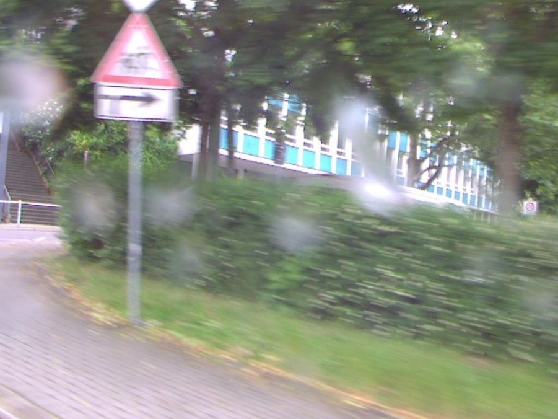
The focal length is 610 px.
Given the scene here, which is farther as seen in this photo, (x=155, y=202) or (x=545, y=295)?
(x=155, y=202)

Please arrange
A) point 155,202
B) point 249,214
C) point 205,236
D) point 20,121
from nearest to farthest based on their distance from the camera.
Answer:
point 249,214 → point 205,236 → point 155,202 → point 20,121

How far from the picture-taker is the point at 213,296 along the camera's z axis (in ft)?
26.6

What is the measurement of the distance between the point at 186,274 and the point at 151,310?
1324 millimetres

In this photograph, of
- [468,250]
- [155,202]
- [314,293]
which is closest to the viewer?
[468,250]

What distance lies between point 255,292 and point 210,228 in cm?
108

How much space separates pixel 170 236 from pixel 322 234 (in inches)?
99.6

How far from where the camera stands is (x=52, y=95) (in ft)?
29.9

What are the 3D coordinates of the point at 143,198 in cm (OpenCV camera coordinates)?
(-190, -15, 886)

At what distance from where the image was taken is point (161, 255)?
8.82 metres

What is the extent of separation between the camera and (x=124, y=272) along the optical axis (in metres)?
9.46

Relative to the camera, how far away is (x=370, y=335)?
21.4 ft

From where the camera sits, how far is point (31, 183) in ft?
108

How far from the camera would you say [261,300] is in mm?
7213

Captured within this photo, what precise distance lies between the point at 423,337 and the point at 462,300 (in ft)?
2.31

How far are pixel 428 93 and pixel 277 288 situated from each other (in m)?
2.91

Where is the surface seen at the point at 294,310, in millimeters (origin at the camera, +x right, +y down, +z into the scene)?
(196, 1155, 7223)

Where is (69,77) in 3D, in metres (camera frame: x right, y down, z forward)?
(-3.02, -1.84, 9.21)

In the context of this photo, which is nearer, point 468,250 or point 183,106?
point 468,250

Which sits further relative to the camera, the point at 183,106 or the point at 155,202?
the point at 183,106

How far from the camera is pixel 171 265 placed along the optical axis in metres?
8.61

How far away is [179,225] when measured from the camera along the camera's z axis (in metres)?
8.34

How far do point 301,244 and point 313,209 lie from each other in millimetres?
485
